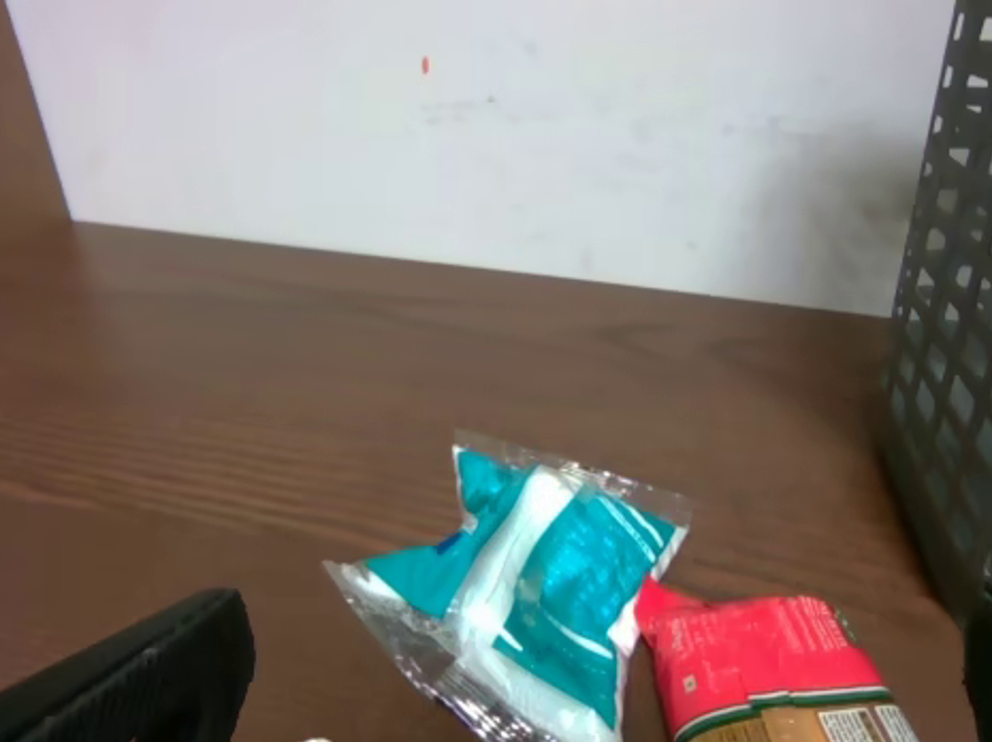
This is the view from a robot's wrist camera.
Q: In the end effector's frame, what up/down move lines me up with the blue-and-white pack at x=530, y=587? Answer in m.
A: down 0.104 m
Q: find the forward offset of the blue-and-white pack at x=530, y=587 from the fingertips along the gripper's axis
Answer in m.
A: 0.122 m
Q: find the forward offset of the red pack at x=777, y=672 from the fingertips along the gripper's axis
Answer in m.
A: 0.104 m
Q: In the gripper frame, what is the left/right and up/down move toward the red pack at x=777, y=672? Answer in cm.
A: right 7.1 cm / down 12.7 cm
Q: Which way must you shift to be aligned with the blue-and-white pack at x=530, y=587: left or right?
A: left
